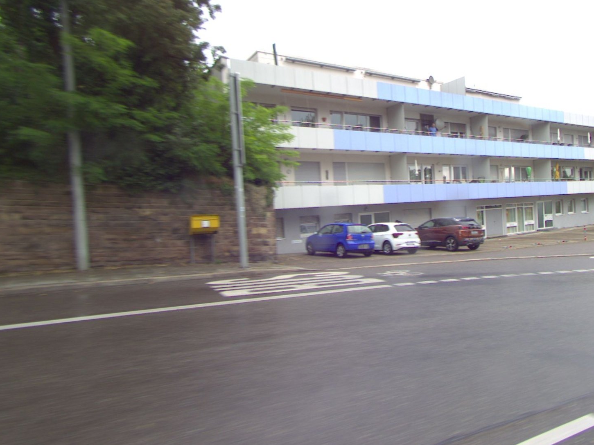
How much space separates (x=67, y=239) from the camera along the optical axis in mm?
11623

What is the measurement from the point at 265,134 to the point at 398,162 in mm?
11141

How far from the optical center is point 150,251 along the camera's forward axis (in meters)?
12.6

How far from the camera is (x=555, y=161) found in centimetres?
3313

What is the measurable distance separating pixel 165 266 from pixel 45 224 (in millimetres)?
3353

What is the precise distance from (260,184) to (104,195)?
4827 millimetres

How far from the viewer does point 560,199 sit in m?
33.5

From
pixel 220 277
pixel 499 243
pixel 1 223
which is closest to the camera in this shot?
pixel 220 277

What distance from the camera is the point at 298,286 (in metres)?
8.77

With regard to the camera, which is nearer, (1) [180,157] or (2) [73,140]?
(2) [73,140]

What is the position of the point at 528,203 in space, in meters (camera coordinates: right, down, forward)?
(18.89, -1.53, 31.38)

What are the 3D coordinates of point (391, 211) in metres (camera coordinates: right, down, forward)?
(5.79, -0.64, 24.22)

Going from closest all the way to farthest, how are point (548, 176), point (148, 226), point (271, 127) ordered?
1. point (148, 226)
2. point (271, 127)
3. point (548, 176)

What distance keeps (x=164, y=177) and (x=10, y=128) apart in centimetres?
391

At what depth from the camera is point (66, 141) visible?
11.2 metres

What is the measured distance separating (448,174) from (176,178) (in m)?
20.0

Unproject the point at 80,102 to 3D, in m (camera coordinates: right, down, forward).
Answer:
(-5.35, -2.87, 10.52)

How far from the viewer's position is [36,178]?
1131 centimetres

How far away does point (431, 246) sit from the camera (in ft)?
68.0

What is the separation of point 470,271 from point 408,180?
14776 mm

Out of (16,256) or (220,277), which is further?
(16,256)

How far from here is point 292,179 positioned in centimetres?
2101
